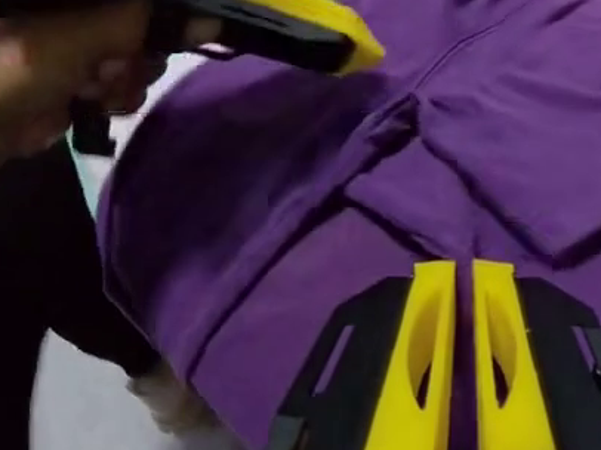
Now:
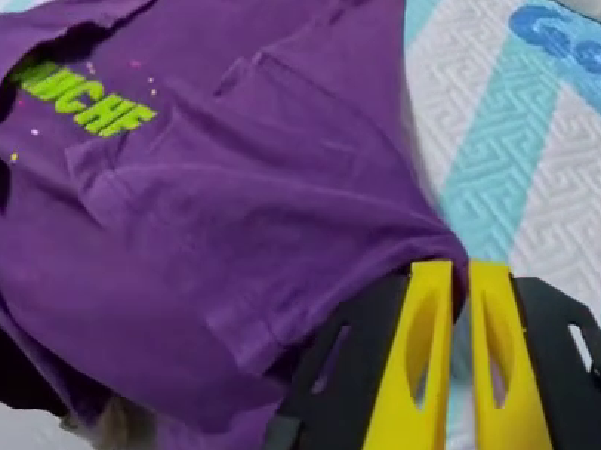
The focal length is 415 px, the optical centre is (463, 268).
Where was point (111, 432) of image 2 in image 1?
[181, 410]
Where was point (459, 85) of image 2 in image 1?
out of view
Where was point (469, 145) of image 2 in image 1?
out of view
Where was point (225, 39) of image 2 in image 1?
[583, 91]
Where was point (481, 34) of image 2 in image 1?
out of view
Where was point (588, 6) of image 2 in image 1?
out of view
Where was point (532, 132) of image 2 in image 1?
out of view
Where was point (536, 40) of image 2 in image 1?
out of view
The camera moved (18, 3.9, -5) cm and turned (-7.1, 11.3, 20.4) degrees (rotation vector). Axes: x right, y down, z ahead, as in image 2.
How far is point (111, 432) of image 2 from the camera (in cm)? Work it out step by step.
Match in image 1: (181, 410)
Lens distortion: too large to triangulate
Depth by eye ≈ 57.3 cm
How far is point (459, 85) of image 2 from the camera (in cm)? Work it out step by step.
Match in image 1: out of view, so can't triangulate
Depth by eye ≈ 32.4 cm
